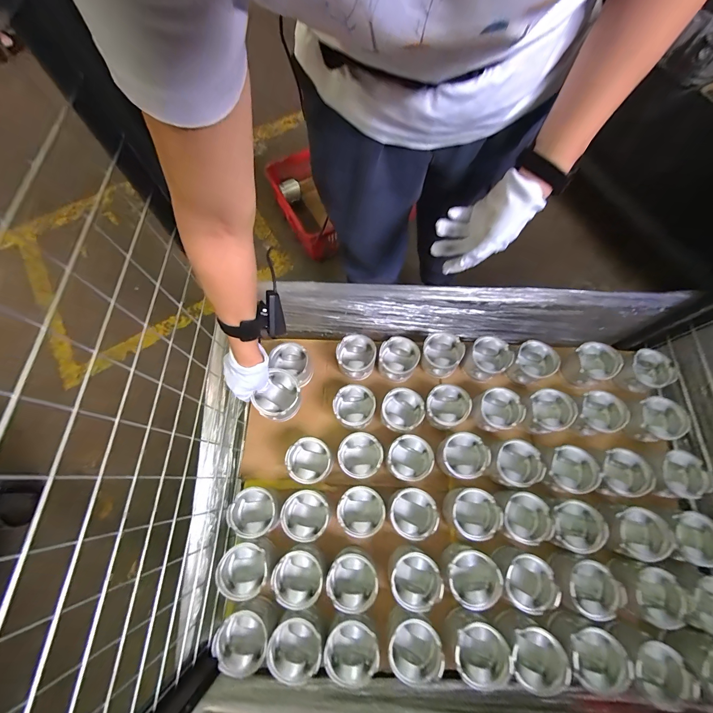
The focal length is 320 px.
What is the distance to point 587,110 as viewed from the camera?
1.145ft

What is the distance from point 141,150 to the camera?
37.9 cm

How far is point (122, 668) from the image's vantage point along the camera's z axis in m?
0.384

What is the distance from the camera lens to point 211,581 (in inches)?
23.91

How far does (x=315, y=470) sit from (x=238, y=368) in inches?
11.76

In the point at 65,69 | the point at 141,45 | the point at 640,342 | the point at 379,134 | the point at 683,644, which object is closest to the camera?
the point at 141,45

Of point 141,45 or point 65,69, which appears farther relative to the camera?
point 65,69

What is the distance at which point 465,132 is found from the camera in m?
0.400

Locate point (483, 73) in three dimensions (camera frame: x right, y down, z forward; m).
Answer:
(0.133, -0.294, 0.332)

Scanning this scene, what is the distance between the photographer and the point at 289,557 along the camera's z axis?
1.958 ft

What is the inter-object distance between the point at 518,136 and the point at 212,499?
771 millimetres

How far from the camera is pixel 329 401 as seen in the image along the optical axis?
776 millimetres

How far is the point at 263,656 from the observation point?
1.777 ft

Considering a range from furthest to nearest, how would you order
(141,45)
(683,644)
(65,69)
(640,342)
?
(640,342), (683,644), (65,69), (141,45)

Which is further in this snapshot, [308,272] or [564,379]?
[308,272]

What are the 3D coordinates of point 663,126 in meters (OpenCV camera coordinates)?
(0.946, -0.708, 0.985)

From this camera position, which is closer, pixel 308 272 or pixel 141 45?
pixel 141 45

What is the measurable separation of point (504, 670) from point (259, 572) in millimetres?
454

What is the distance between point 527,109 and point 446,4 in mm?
263

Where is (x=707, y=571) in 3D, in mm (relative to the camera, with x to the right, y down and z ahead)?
(680, 417, 619)

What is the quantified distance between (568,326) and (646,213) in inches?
23.53

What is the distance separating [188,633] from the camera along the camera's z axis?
53.4 centimetres

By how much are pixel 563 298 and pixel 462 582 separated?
60.8cm
